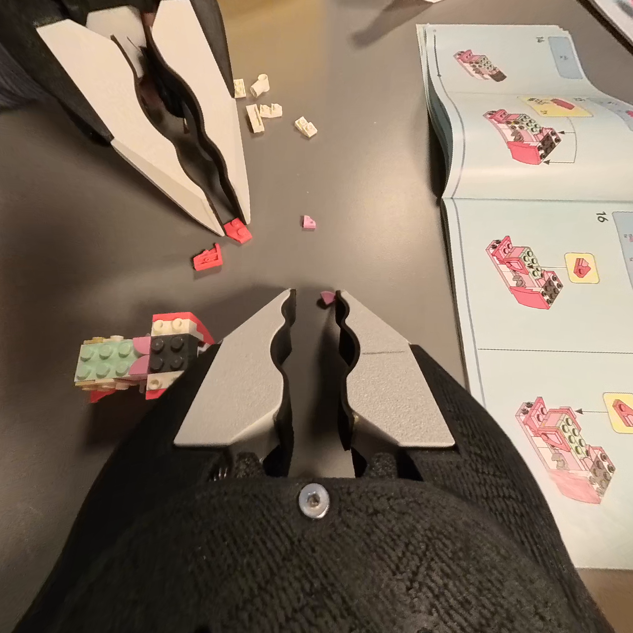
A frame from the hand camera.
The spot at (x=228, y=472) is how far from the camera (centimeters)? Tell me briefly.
Depth: 6.4 cm.
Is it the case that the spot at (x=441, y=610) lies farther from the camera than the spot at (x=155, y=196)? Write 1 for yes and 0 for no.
0
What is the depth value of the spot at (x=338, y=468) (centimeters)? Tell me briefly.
13.0 cm.
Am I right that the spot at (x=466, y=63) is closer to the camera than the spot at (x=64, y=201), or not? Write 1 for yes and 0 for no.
0
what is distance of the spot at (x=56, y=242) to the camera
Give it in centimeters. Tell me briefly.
The camera is 17.0 cm from the spot at (x=56, y=242).
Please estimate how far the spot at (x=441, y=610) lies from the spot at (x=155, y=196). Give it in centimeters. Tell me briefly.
My estimate is 22.8 cm.
